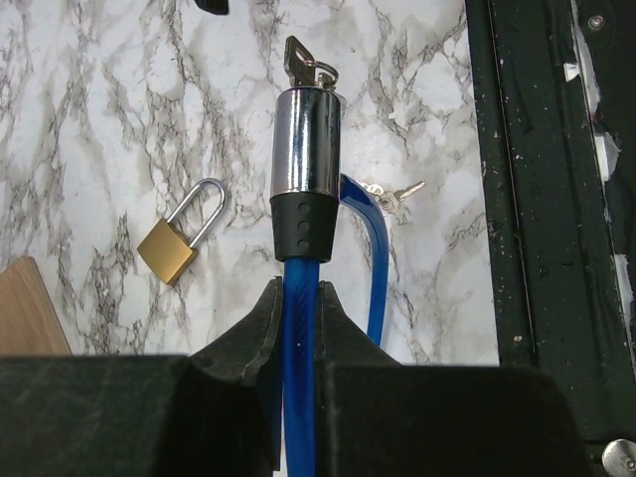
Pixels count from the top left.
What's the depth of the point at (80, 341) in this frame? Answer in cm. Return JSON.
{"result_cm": 43.4}
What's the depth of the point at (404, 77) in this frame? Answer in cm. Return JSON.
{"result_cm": 36.3}
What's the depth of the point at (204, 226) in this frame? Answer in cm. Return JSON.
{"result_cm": 39.5}
